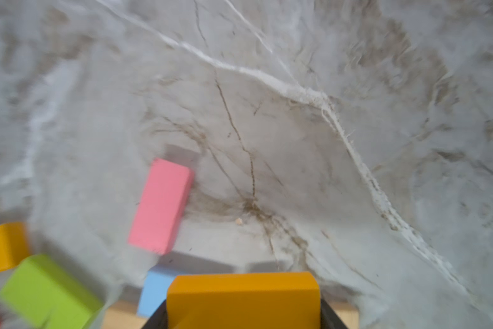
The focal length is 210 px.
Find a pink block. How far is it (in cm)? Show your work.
Location: (161, 206)
Edges: (140, 200), (182, 213)
Apparent size = sqrt((182 - 140)**2 + (213 - 200)**2) = 44 px
Real size ~ 3.0 cm
Depth = focal length * real size / apparent size = 210 * 3.0 / 44 = 14.3 cm
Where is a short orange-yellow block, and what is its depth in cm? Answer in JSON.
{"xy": [243, 318], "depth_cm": 8.1}
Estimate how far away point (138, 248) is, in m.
0.161
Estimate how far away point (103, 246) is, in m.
0.161
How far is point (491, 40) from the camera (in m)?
0.177
